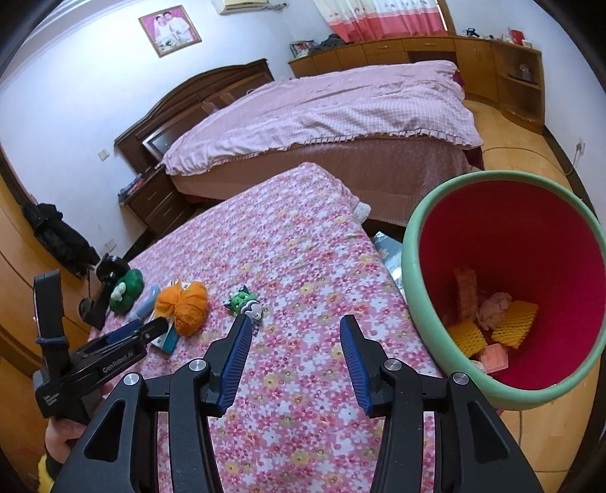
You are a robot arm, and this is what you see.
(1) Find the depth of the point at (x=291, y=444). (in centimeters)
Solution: It's 12.9 centimeters away.
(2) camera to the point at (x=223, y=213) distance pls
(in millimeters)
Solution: Around 384 millimeters.
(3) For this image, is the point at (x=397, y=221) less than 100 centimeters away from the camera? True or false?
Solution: true
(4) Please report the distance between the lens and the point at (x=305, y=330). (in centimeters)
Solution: Close to 18.8 centimeters.
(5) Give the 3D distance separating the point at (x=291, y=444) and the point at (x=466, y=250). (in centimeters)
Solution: About 32.2 centimeters.
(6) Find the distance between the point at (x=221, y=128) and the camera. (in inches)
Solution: About 56.8 inches.
